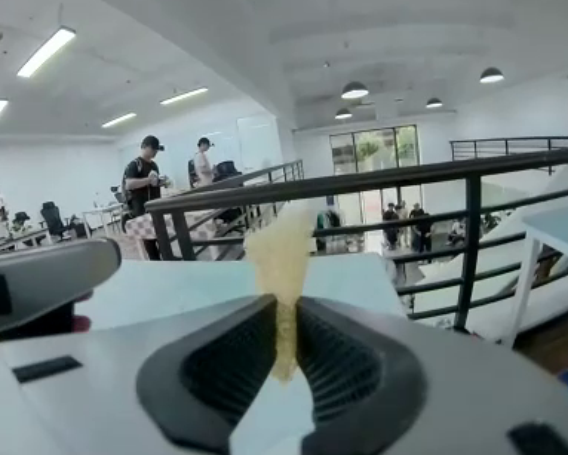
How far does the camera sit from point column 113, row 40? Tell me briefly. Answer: Point column 113, row 40 sits about 2.28 m away.
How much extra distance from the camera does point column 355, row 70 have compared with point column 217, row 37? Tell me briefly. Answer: Point column 355, row 70 sits 3.35 m further back.
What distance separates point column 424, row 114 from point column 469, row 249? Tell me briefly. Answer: I get 6.08 m.
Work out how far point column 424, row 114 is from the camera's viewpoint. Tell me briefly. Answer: The camera is 5.03 m from point column 424, row 114.
